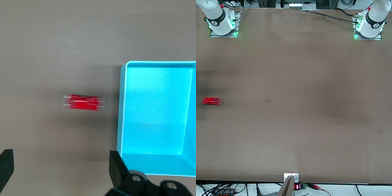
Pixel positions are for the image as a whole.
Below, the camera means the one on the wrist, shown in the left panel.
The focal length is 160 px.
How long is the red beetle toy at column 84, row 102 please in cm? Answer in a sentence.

It comes to about 13.5 centimetres.

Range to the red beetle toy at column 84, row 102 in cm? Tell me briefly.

49.4 centimetres, roughly.

